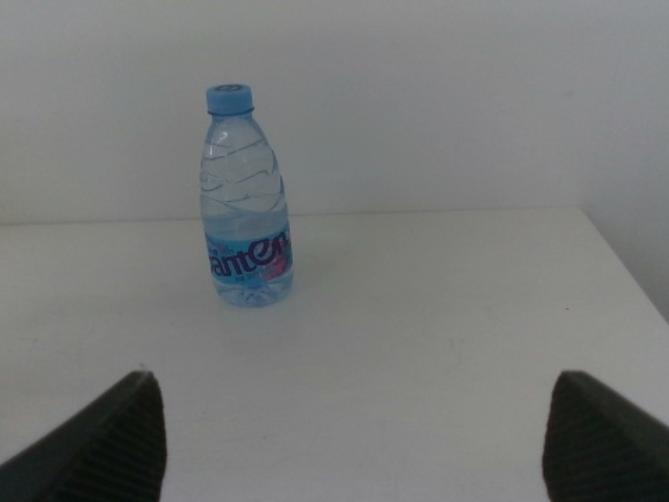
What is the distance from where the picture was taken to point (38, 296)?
20.74 inches

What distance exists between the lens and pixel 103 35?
587 mm

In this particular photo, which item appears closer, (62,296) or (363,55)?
(62,296)

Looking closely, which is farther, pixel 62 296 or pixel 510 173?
pixel 510 173

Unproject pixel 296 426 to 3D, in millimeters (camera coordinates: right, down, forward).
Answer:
(-23, 104, 376)

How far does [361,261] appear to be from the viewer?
0.56m

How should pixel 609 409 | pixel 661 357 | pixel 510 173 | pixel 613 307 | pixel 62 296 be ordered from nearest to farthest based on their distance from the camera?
pixel 609 409 → pixel 661 357 → pixel 613 307 → pixel 62 296 → pixel 510 173

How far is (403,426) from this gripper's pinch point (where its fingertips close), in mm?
267

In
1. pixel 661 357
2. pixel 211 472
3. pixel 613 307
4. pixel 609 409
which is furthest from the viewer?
pixel 613 307

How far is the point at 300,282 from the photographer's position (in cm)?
53.3

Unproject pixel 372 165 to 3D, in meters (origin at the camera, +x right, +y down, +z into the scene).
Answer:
(0.039, -0.087, 0.641)

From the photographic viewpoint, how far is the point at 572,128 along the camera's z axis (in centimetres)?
61.5

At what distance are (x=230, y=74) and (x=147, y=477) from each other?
1.771ft

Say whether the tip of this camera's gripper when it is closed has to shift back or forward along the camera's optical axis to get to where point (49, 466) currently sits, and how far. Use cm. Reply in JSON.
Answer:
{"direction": "back", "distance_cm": 3.7}

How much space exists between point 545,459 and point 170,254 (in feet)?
1.68

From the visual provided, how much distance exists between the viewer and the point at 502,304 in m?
0.49

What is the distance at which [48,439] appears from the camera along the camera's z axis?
89 millimetres

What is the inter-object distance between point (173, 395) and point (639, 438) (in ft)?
1.16

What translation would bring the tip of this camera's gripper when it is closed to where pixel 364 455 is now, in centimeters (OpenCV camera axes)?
(1.2, 8.2, 23.4)

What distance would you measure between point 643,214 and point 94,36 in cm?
56.8

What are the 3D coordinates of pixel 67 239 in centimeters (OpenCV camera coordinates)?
(-27.1, -1.2, 63.6)

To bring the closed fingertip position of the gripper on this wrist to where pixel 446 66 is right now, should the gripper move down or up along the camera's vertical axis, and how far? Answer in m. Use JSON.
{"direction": "up", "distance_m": 0.203}

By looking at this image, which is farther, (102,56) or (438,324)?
(102,56)

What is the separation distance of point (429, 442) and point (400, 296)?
0.16 metres

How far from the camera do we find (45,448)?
0.09m

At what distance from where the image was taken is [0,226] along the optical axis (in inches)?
26.68
